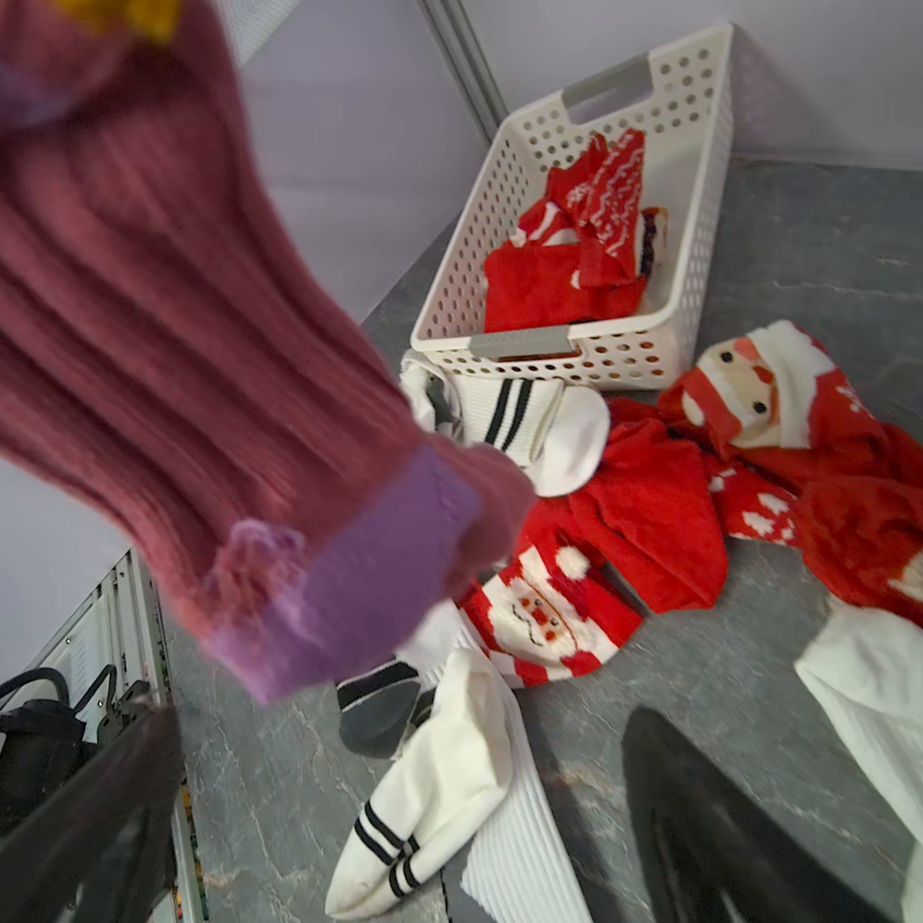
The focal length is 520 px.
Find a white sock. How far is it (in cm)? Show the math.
Pixel: (441, 790)
Opposite edges: (386, 773), (479, 826)
Size in pixels = sqrt((479 - 386)^2 + (826 - 773)^2) = 107 px
Real size ≈ 5.8 cm
Depth = focal length * real size / size in pixels = 520 * 5.8 / 107 = 28.2 cm
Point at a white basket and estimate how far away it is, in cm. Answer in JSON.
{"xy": [635, 351], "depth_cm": 34.5}
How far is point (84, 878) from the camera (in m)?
0.074
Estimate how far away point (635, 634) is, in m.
0.307
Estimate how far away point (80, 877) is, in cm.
7.2
